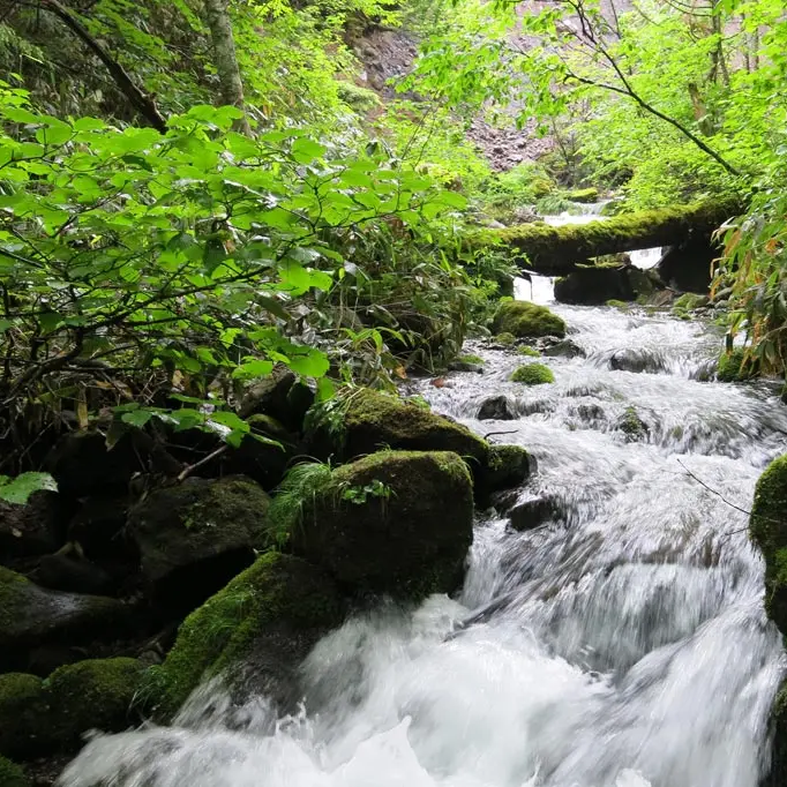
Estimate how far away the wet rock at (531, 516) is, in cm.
421.5
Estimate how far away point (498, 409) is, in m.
5.871
